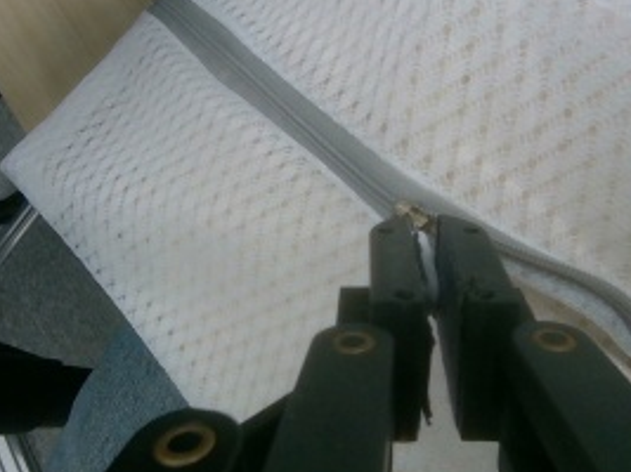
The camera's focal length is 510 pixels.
What's the as-the-crow-flies distance from the bag at column 608, row 119 to the point at column 417, row 142? Use a full sentence. Answer: A string stretched from the bag at column 608, row 119 to the point at column 417, row 142 would measure 5.3 centimetres.
What's the as-the-crow-flies distance from the point at column 421, row 204 to the point at column 360, row 173? Use a full sentence. Answer: A string stretched from the point at column 421, row 204 to the point at column 360, row 173 would measure 2.3 centimetres.
What's the as-the-crow-flies distance from the point at column 277, row 60 to the point at column 478, row 468? Use a full sentence. Answer: A string stretched from the point at column 277, row 60 to the point at column 478, row 468 would measure 14.3 centimetres.
